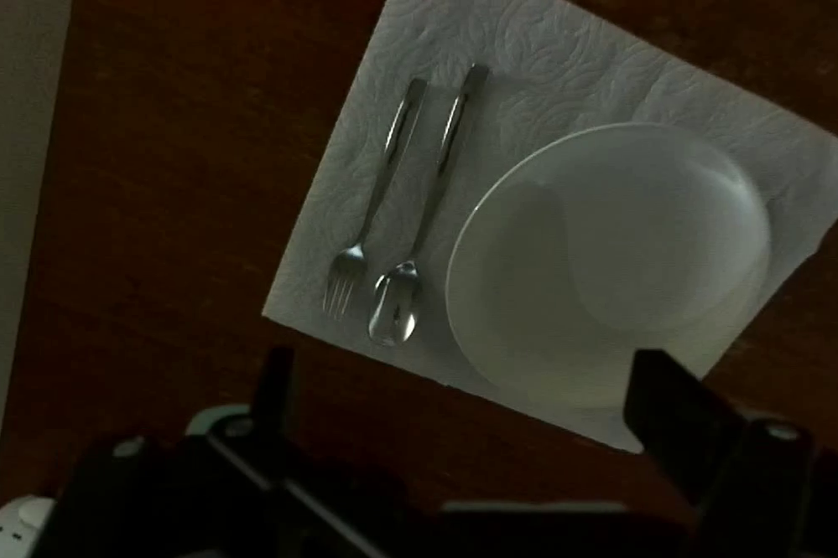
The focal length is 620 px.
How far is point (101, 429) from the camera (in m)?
0.538
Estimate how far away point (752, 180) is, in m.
0.421
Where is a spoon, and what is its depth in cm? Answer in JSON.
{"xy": [394, 305], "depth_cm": 46.2}
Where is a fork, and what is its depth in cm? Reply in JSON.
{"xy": [347, 272], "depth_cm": 45.2}
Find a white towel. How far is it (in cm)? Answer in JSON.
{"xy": [541, 67], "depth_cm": 39.1}
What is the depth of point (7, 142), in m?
1.172
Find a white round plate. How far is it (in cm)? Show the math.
Location: (608, 260)
Opposite edges: (457, 343), (758, 191)
Apparent span = sqrt((758 - 457)**2 + (343 - 191)**2) = 337 px
Real span ~ 22.8 cm
Depth = focal length * real span / apparent span = 620 * 22.8 / 337 = 41.9 cm
